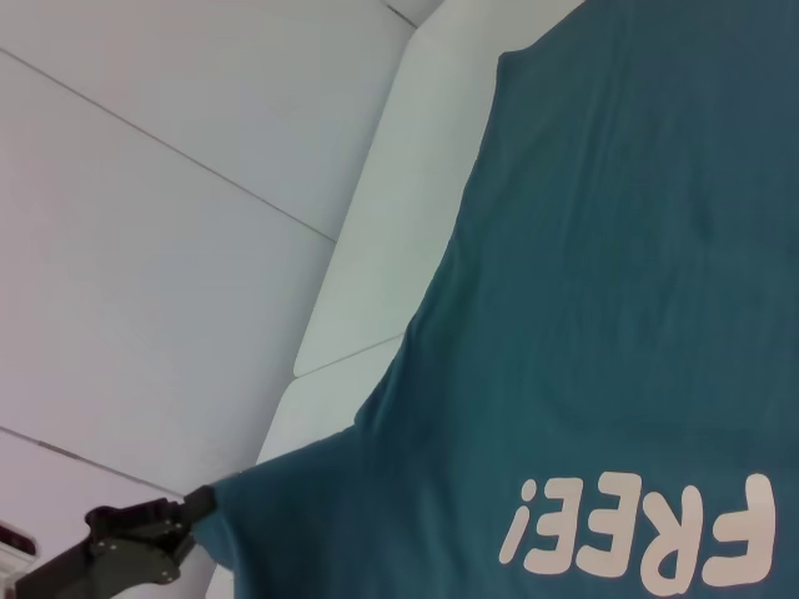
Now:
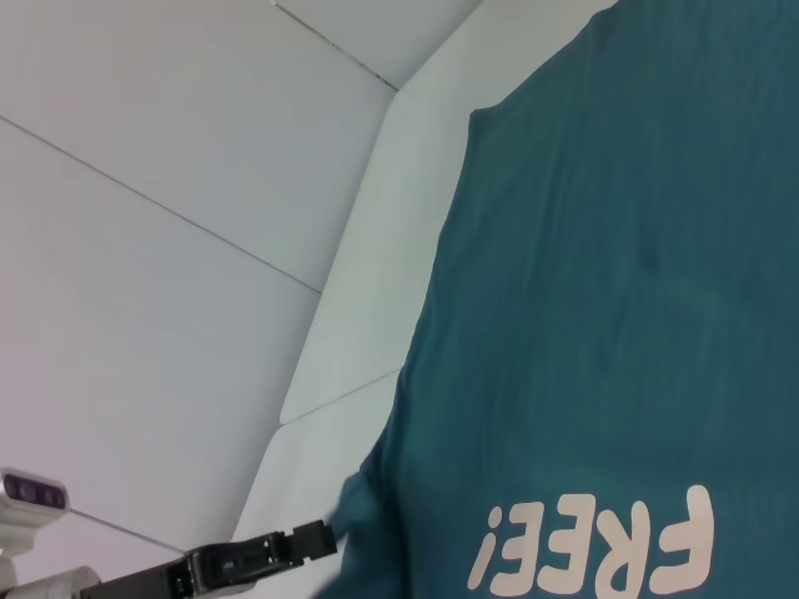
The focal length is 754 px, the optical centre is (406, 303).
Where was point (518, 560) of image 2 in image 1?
[555, 538]
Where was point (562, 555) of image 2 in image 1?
[604, 536]
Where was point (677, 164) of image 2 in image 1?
[735, 121]
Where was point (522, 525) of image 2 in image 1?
[559, 501]
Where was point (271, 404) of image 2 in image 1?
[284, 354]
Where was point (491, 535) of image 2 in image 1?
[524, 509]
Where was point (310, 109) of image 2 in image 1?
[324, 46]
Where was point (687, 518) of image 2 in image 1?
[744, 507]
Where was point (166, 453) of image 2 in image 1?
[179, 402]
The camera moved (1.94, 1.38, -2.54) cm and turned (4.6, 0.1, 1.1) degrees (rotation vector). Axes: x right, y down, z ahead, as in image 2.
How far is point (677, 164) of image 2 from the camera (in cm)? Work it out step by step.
In image 1: (735, 121)
Lens distortion: small
Corrected for the turn = (735, 121) rotated by (-4.6, -0.1, -1.1) degrees = (725, 178)
Disparity in x = 725 - 677 = 48 px
Pixels from centre = 725 - 406 = 319 px
Depth = (focal length * move right - pixels from centre * move ahead) / disparity = (754 * 1.94 - 319 * (-2.54)) / 48 = (1462.76 - (-810.26)) / 48 = 2273.02 / 48 = 47.4 cm
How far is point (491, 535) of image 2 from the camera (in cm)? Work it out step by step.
In image 1: (524, 509)
Lens distortion: small
Corrected for the turn = (524, 509) rotated by (-4.6, -0.1, -1.1) degrees = (530, 573)
Disparity in x = 530 - 491 = 39 px
Pixels from centre = 530 - 406 = 124 px
Depth = (focal length * move right - pixels from centre * move ahead) / disparity = (754 * 1.94 - 124 * (-2.54)) / 39 = (1462.76 - (-314.96)) / 39 = 1777.72 / 39 = 45.6 cm
